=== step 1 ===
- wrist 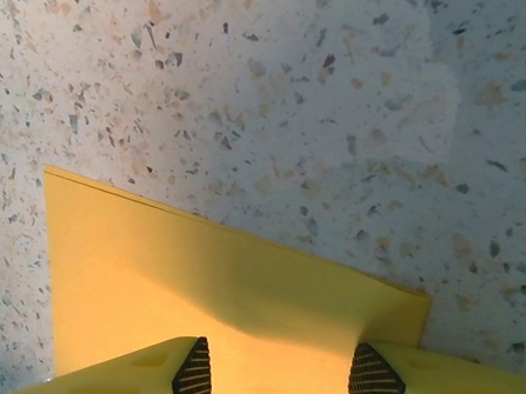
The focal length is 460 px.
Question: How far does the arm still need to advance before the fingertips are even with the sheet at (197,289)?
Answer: approximately 15 millimeters

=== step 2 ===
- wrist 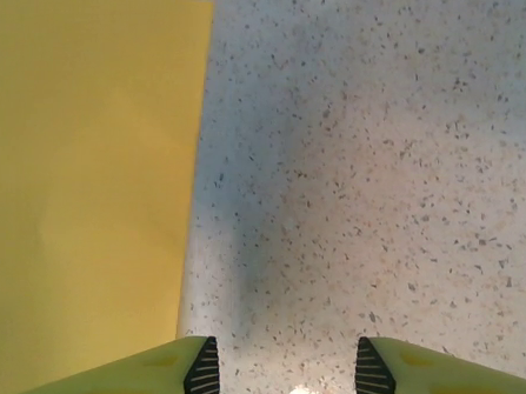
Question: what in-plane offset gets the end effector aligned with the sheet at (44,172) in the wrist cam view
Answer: left: 85 millimeters, then up: 6 millimeters

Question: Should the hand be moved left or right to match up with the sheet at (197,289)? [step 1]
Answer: left

